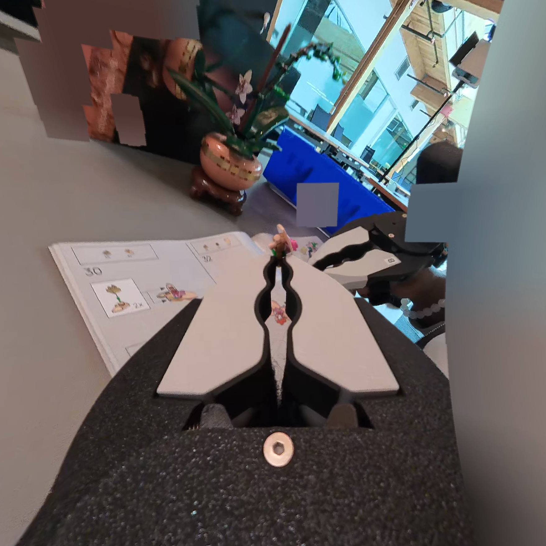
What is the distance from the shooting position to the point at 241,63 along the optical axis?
33.3 centimetres

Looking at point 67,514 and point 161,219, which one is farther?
point 161,219

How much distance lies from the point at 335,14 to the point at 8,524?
6.279m

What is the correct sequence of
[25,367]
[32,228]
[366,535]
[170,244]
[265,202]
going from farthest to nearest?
[265,202]
[170,244]
[32,228]
[25,367]
[366,535]

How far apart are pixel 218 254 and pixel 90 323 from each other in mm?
132

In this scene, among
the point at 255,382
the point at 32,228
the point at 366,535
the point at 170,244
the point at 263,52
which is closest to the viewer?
the point at 366,535

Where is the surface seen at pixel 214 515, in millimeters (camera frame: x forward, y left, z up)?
(42, 10, -40)

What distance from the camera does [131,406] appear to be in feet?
0.204

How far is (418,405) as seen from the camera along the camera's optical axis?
59 millimetres

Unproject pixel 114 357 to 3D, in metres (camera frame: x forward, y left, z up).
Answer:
(0.140, 0.087, -0.047)

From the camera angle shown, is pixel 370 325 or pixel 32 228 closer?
pixel 370 325

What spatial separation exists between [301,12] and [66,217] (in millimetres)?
6164

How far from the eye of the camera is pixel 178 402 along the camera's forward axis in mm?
63

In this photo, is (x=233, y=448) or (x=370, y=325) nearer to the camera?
(x=233, y=448)

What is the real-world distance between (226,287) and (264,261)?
0.081 ft

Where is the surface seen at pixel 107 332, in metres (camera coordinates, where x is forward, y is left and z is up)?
(0.148, 0.096, -0.035)

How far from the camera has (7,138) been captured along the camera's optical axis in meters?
0.221

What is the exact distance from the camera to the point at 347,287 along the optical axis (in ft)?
0.789

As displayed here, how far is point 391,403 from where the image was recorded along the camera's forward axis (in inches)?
2.38

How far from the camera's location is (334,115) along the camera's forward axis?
4.260 metres

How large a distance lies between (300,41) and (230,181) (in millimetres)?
5911

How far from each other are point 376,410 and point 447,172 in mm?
222

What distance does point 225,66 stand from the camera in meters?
0.324
